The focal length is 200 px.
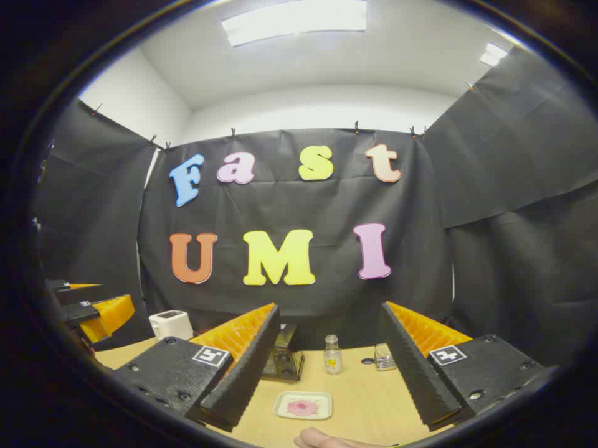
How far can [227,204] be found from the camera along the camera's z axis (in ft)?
3.463

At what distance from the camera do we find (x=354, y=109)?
58.49 inches

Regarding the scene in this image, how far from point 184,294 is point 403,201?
1.344 m

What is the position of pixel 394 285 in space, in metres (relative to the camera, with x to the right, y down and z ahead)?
(0.454, 0.339, 0.855)

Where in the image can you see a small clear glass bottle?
(332, 354)

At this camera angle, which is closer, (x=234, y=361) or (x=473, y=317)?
(x=234, y=361)

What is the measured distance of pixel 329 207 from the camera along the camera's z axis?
3.347 ft

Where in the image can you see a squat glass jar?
(385, 357)

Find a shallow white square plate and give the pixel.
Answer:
(303,406)

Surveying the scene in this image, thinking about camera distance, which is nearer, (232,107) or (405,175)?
(405,175)

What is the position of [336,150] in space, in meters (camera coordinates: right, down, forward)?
(0.210, -0.496, 1.107)

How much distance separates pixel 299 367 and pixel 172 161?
1.515 m

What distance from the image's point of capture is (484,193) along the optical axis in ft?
1.939

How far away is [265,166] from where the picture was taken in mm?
1104

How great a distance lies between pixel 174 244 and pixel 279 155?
851 millimetres

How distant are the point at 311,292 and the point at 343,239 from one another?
1.083ft

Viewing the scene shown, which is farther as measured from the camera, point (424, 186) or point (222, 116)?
point (222, 116)

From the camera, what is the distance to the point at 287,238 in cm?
98.5

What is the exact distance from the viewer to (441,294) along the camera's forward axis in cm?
77.6

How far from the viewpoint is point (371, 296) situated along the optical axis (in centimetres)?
85.5
